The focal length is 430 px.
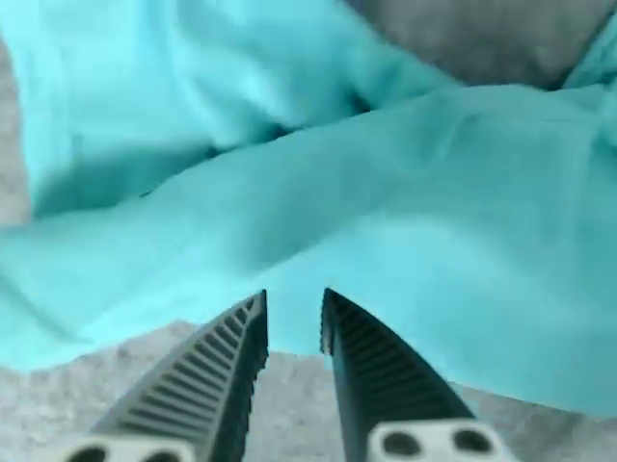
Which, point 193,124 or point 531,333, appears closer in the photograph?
point 193,124

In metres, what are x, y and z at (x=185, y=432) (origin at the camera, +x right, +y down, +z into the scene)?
(-0.021, 0.035, 0.077)

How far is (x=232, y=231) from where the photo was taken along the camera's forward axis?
0.387ft

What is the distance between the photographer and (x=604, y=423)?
229 millimetres

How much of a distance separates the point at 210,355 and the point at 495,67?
0.126 m

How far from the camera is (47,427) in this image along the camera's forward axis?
20.6cm

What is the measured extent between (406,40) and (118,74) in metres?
0.092

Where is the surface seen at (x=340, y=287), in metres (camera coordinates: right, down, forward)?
(0.014, 0.023, 0.178)

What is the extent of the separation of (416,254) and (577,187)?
64 mm

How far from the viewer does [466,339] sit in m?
0.196

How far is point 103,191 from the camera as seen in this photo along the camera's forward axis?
0.154 metres

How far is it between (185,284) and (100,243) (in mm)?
25

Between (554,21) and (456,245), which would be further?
(456,245)

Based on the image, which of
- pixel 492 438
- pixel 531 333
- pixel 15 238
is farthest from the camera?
pixel 531 333

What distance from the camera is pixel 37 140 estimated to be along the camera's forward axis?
0.146m

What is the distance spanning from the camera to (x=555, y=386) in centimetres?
21.3

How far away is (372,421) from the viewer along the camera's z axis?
0.265ft

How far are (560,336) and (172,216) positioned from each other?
179 mm

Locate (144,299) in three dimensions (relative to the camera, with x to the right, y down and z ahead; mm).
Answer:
(-44, 18, 117)

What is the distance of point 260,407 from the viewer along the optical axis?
0.208 meters

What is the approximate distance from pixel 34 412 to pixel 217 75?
0.177 meters

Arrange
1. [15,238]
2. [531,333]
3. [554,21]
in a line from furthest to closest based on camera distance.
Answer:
[531,333] > [554,21] > [15,238]

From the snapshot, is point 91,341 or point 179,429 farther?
point 91,341
